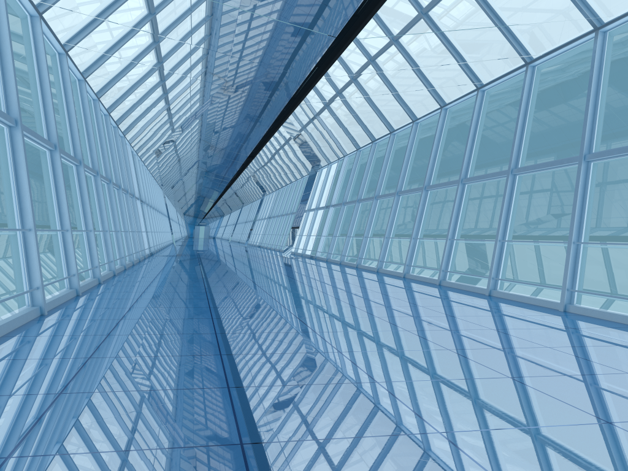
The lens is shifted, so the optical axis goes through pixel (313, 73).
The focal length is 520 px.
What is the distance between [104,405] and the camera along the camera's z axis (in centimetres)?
295

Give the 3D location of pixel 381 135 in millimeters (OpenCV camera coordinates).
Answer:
(2408, 2228, 18619)

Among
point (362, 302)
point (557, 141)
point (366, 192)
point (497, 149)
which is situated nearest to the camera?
point (362, 302)

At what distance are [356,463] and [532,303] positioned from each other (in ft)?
22.8

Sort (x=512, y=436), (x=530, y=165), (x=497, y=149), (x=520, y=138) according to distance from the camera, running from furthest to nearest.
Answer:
(x=497, y=149)
(x=520, y=138)
(x=530, y=165)
(x=512, y=436)

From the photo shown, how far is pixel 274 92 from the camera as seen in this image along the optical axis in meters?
10.3

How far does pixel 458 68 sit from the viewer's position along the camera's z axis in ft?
33.2

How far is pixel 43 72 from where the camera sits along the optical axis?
28.5 feet

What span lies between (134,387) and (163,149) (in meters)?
18.8

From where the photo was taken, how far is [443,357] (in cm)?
435

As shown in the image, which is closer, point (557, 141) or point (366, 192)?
point (366, 192)

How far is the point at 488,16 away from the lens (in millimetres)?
7207

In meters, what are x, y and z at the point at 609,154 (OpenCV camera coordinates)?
(4.38, 1.20, 7.71)

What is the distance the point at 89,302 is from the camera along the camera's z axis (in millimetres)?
7187

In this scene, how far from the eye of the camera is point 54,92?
25070 mm

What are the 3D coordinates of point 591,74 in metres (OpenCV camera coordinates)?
(4.65, 0.01, 8.70)

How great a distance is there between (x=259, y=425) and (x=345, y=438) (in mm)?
466

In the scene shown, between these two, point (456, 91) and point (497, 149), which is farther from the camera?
point (497, 149)

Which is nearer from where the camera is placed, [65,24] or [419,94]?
[65,24]

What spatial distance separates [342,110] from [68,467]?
34.2ft

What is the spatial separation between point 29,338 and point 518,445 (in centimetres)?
424

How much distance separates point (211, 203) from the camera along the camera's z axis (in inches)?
1900

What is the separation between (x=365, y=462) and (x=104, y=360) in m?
2.54
